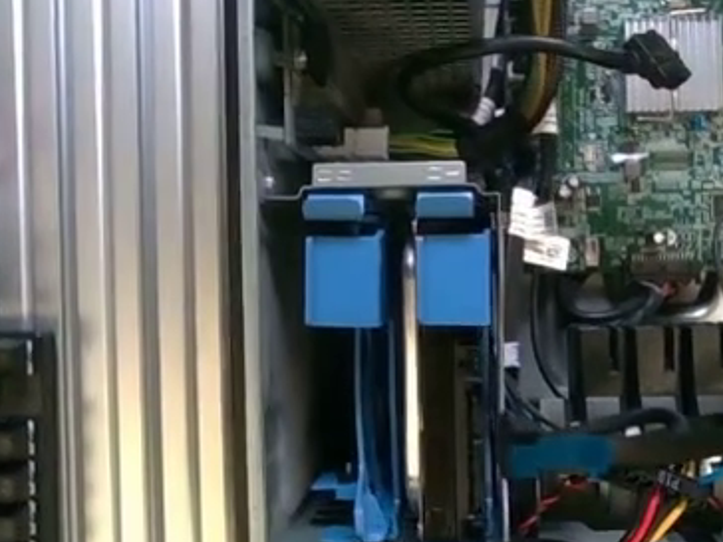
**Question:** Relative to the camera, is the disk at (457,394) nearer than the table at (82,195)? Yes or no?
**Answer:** yes

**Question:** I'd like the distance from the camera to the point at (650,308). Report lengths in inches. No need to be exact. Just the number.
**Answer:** 13

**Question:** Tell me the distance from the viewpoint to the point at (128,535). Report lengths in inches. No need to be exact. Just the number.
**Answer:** 16

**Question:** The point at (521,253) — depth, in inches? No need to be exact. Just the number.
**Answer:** 12

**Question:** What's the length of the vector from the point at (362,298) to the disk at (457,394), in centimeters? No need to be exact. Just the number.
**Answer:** 4

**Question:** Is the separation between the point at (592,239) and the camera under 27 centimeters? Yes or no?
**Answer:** no

